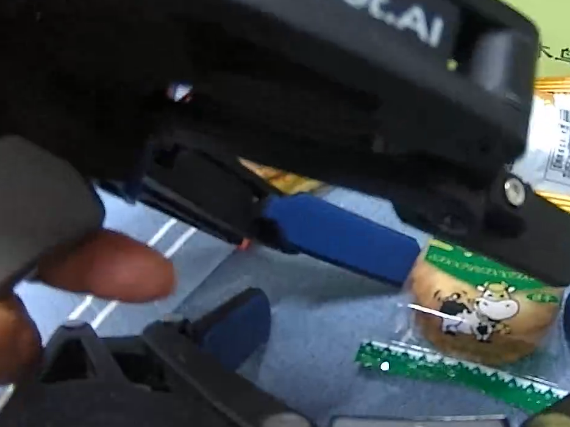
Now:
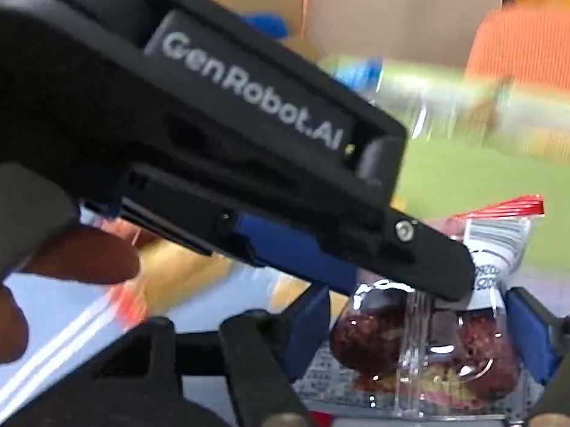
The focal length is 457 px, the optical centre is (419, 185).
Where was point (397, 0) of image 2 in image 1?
out of view
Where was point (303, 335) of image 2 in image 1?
on the gripper
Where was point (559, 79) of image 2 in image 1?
out of view
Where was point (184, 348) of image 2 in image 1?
on the gripper
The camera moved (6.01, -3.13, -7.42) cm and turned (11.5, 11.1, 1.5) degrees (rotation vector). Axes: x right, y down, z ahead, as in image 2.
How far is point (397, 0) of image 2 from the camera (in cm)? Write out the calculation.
Same point in image 1: out of view, so can't triangulate
Depth by eye ≈ 89.8 cm
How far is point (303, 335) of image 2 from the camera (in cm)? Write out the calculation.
Same point in image 1: it moves with the camera, so can't triangulate
Depth by eye ≈ 10.0 cm
